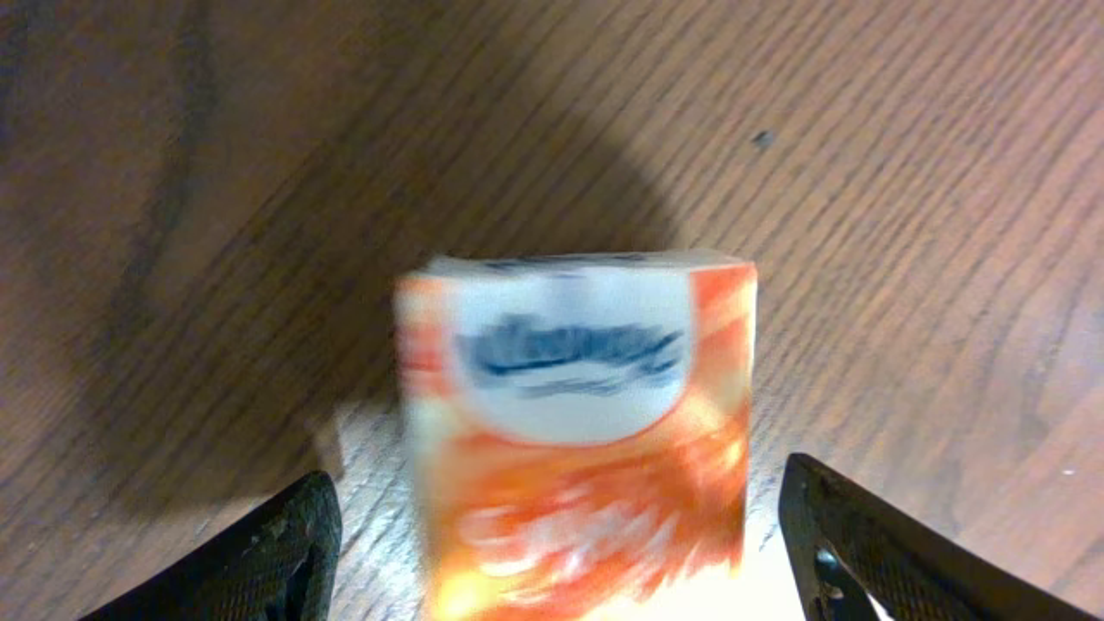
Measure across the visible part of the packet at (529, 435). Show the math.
Real size ≈ 5.4 cm
Edge pixels: (408, 436), (748, 434)
Apparent size = √((748 - 408)² + (436 - 434)²) = 340 px
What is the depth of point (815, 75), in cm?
11.4
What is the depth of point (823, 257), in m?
0.123
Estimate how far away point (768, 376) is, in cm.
12.5
